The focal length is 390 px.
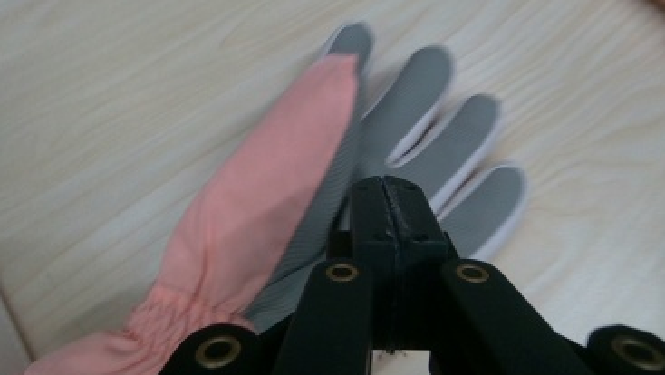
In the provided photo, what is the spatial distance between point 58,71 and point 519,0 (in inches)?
10.23

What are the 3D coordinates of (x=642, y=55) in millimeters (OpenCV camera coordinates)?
(178, -76, 217)

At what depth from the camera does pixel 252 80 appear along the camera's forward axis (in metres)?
0.209

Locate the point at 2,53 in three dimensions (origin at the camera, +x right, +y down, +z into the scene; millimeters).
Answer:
(-173, -71, 212)

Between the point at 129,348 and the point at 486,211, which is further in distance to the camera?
the point at 486,211

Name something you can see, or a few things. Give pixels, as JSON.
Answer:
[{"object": "grey-palmed glove", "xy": [345, 185]}]

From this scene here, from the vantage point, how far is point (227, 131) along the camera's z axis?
0.657ft

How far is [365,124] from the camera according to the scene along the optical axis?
0.174 m

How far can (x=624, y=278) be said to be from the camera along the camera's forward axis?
0.178 m

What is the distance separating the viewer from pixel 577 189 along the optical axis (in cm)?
19.2

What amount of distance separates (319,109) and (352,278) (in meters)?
0.084

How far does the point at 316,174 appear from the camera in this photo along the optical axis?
0.144 meters

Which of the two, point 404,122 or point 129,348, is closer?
point 129,348

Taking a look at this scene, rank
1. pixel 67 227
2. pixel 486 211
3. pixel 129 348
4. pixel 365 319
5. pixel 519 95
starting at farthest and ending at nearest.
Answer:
pixel 519 95 → pixel 67 227 → pixel 486 211 → pixel 129 348 → pixel 365 319

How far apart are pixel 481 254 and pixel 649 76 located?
0.520 ft

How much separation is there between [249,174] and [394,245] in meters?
0.076

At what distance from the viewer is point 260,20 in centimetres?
22.1

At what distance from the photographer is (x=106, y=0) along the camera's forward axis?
223mm
